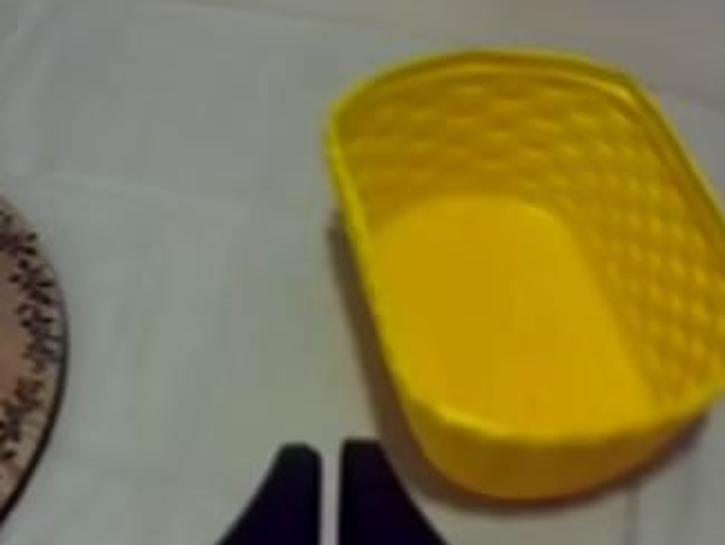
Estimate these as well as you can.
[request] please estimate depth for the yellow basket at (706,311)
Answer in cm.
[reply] Approximately 40.8 cm.
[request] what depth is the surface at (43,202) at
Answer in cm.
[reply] Approximately 50.6 cm.
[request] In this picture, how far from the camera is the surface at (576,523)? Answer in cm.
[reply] Approximately 40.2 cm.
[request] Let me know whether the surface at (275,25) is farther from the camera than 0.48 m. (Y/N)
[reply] Y.
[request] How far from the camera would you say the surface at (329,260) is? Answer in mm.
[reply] Approximately 491 mm.
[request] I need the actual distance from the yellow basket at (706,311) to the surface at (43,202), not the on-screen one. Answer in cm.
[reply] Approximately 38.4 cm.
